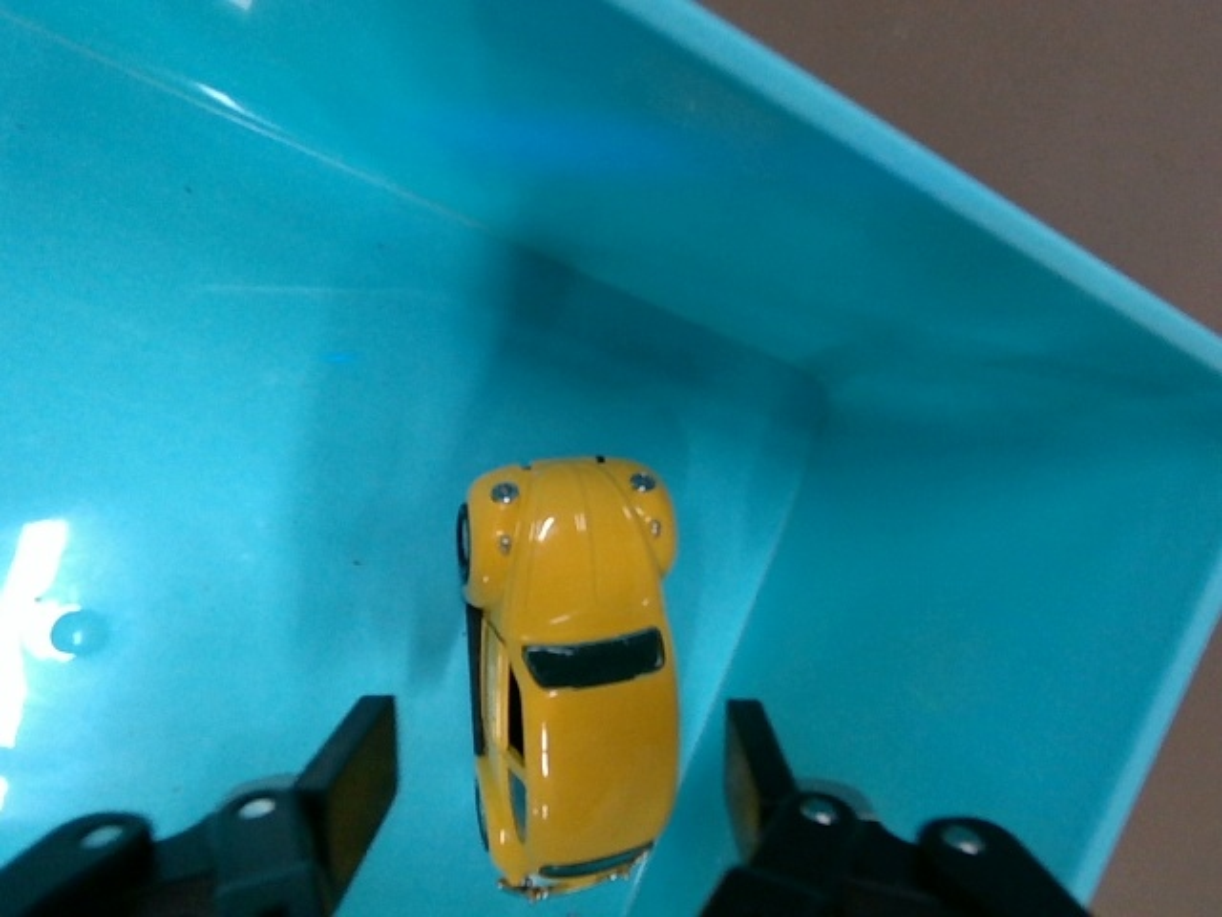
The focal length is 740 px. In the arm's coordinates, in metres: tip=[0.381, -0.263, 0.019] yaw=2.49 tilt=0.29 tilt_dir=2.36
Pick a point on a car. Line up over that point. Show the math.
Car: at (575, 667)
Spot straight below the gripper: (566, 730)
Gap right in the image: about 0.000 m
Gap up in the image: about 0.019 m
Image right, in the arm's axes = (cos(yaw), sin(yaw)) = (cos(2.49), sin(2.49)) = (-0.795, 0.606)
Image up, in the arm's axes = (-sin(yaw), cos(yaw)) = (-0.606, -0.795)
Move = gap right * image right + gap up * image up = 0.000 * (-0.795, 0.606) + 0.019 * (-0.606, -0.795) = (-0.012, -0.015) m
New position = tip + move = (0.381, -0.263) + (-0.012, -0.015) = (0.369, -0.278) m
Length of the move = sqrt((-0.012)^2 + (-0.015)^2) = 0.019 m
Lined up to begin with (within 0.02 m)? 0.019 < 0.02, so yes
